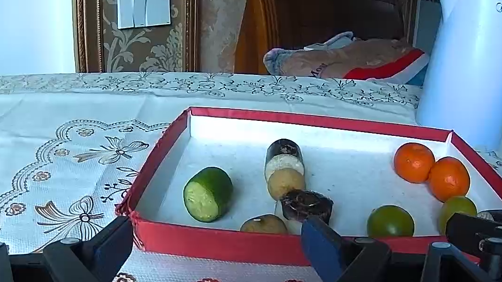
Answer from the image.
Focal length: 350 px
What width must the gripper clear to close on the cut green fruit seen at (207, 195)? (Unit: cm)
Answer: Around 4.1 centimeters, I'd say.
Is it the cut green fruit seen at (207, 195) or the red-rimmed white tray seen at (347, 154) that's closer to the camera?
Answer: Looks like the cut green fruit.
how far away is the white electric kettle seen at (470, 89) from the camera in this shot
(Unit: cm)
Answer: Estimated at 38.6 centimeters.
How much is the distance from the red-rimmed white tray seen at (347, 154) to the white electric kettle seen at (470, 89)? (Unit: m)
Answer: They're about 0.222 meters apart.
